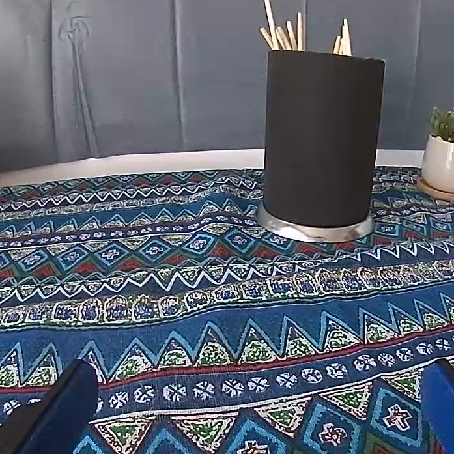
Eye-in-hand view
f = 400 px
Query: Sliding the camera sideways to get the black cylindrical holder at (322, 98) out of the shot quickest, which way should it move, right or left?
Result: left
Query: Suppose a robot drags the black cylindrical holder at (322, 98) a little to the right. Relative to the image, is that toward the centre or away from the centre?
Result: away from the centre
